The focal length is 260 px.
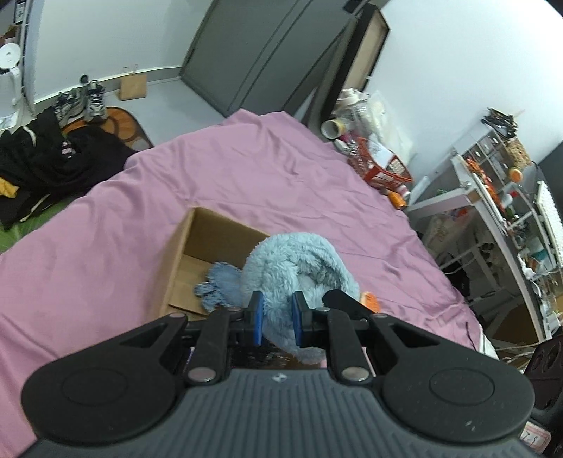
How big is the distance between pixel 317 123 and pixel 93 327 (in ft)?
2.479

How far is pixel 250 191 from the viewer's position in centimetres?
41.6

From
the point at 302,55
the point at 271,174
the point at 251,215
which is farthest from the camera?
the point at 302,55

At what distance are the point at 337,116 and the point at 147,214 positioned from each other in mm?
674

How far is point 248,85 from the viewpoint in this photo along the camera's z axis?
115.2cm

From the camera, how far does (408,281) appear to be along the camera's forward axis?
20.15 inches

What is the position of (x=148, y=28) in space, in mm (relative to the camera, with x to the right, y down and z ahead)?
(-608, -959, 818)

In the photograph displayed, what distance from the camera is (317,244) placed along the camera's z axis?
16.7 centimetres

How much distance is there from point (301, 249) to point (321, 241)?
18 millimetres

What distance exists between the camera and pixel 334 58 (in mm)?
589

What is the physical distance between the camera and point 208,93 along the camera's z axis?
126.4 cm

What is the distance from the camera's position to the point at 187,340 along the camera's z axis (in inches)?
3.38

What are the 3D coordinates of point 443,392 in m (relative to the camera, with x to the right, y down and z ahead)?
(0.040, 0.038, 0.045)

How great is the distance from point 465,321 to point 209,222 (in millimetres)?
749

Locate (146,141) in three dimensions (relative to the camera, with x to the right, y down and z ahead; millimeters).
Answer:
(-540, -381, 922)

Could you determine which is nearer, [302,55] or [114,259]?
[114,259]

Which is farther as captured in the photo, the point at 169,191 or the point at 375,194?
the point at 375,194

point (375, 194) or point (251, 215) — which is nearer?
point (251, 215)

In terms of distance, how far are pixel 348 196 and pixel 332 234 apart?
0.135 m

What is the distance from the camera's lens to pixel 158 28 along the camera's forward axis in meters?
0.866

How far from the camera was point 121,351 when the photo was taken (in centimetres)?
6.1

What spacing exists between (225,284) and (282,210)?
0.590 ft

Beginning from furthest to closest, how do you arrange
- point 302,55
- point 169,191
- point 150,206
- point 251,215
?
1. point 302,55
2. point 251,215
3. point 169,191
4. point 150,206
